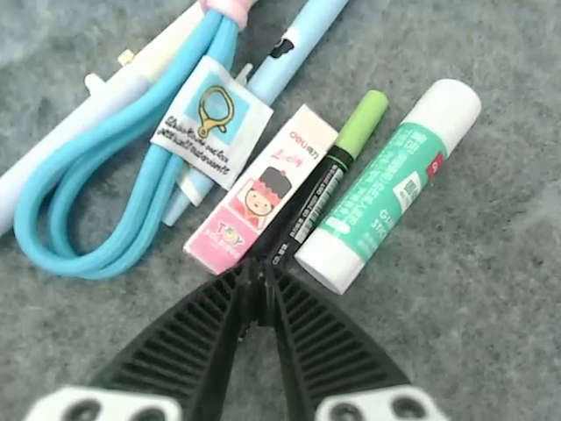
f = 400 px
Query: Give me the depth of the surface at (427, 139).
A) 3.4 inches B) 5.1 inches C) 7.5 inches
Result: B)
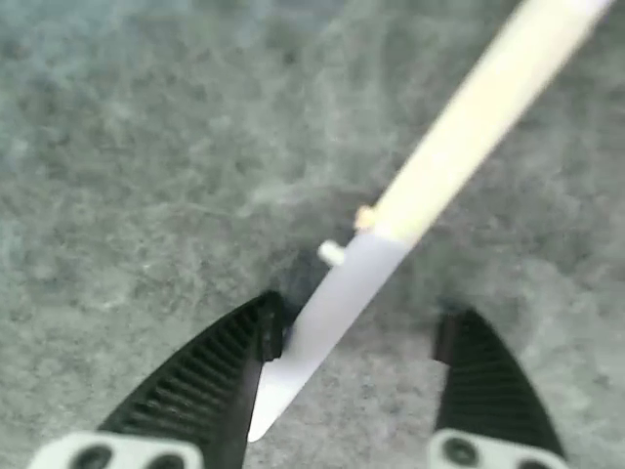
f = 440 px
Query: Give me the depth of the surface at (283, 335).
A) 10.5 inches B) 21.8 inches C) 45.3 inches D) 5.1 inches
Result: D)
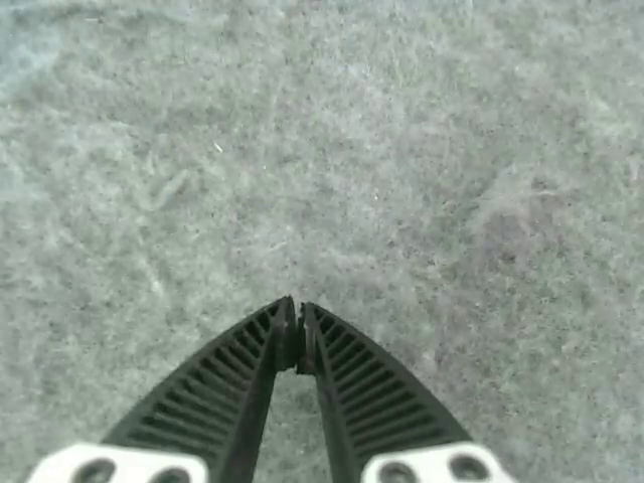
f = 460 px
Query: Give me the depth of the surface at (207, 190).
A) 5.6 inches B) 2.7 inches C) 3.9 inches D) 8.0 inches
Result: A)
